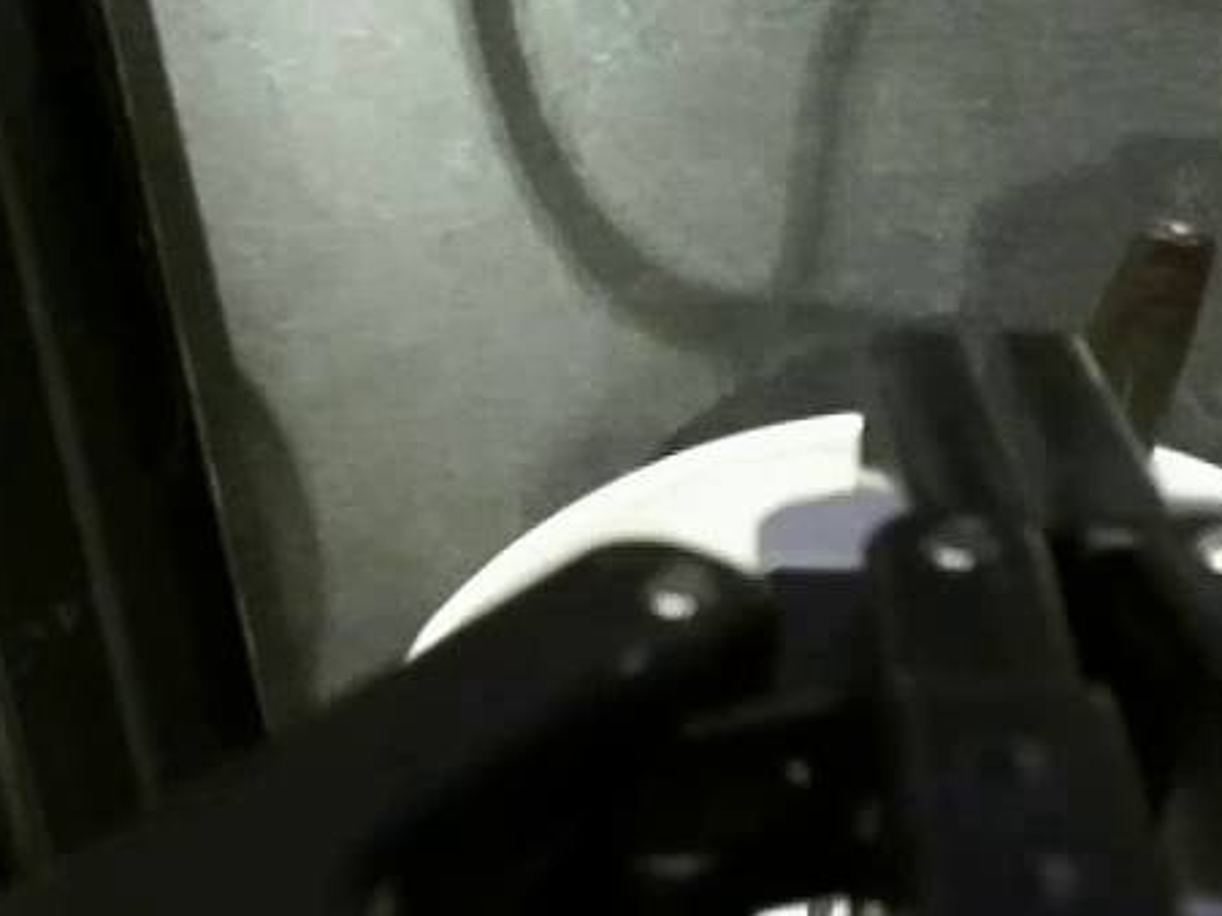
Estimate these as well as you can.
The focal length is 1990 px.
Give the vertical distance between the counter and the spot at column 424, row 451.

~0.0 cm

